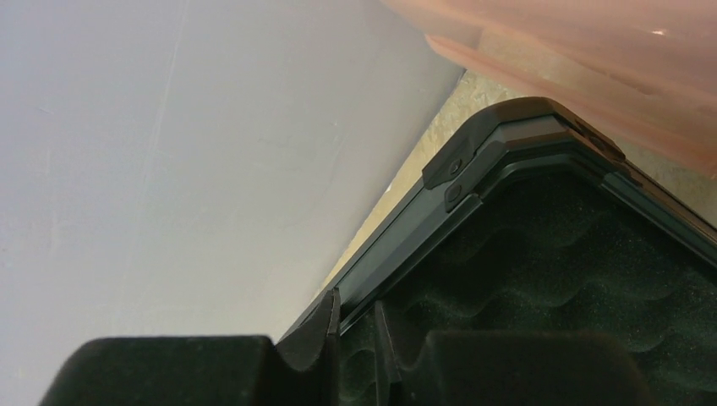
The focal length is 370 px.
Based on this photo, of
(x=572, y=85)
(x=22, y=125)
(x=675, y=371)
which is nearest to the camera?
(x=675, y=371)

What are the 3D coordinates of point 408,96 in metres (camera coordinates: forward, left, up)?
(0.328, -0.039, 0.099)

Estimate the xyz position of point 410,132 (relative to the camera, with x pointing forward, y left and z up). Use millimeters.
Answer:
(366, -45, 75)

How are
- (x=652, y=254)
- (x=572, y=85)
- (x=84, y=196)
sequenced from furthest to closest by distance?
(x=572, y=85) → (x=84, y=196) → (x=652, y=254)

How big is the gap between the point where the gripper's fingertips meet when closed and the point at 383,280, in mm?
30

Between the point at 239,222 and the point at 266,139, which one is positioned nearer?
the point at 266,139

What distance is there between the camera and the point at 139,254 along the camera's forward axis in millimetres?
295

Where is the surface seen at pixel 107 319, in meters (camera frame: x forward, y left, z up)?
(0.331, 0.234, -0.102)

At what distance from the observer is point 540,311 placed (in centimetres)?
12.8

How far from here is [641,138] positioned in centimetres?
23.8

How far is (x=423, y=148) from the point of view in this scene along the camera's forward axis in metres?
0.374

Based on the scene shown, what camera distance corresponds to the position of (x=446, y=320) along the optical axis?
130 millimetres

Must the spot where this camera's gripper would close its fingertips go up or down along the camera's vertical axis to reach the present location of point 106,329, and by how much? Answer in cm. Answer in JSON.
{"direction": "down", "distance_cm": 7.8}

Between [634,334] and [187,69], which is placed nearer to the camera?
[634,334]

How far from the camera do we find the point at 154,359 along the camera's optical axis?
0.106 ft

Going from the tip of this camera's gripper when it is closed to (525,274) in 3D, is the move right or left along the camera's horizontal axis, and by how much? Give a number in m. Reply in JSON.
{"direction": "right", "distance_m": 0.055}

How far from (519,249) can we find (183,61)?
0.202 metres

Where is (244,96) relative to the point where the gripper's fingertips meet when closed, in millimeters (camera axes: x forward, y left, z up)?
(97, 78, 110)

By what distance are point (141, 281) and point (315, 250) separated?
0.593 ft

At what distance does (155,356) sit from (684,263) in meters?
0.147

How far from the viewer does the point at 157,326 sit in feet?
1.248

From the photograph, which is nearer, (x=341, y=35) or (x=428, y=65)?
(x=341, y=35)

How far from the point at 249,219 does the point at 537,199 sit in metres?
0.277

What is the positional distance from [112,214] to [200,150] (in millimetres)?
77

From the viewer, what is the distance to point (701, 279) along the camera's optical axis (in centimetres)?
12.0

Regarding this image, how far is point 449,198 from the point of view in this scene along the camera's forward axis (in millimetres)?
101

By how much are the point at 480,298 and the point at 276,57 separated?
194mm
